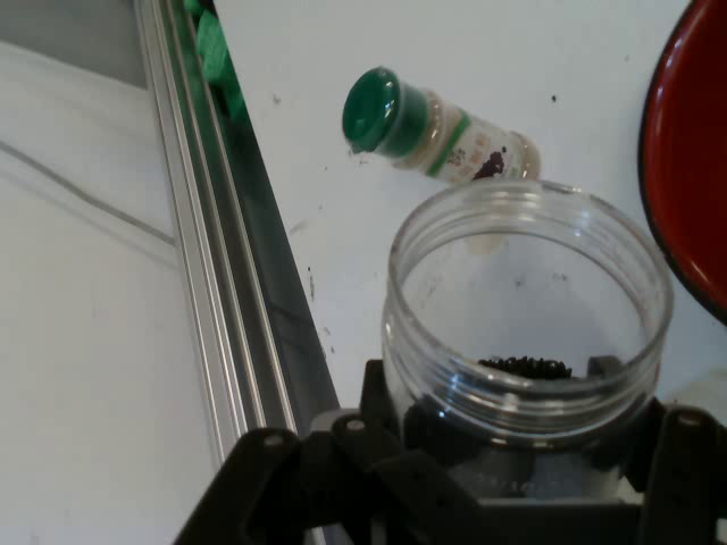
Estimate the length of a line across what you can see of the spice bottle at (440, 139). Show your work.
Real size ≈ 3.5 cm
Opposite edges: (424, 174), (457, 106)
Size in pixels = √((457 − 424)² + (174 − 106)²) = 76 px
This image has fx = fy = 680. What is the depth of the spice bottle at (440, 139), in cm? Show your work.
Depth = focal length × real size ÷ size in pixels = 680 × 3.5 ÷ 76 = 31.3 cm
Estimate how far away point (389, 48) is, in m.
0.477
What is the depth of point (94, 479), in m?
0.559
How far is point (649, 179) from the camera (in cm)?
24.0
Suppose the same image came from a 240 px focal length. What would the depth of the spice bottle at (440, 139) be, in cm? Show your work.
Depth = focal length × real size ÷ size in pixels = 240 × 3.5 ÷ 76 = 11.1 cm
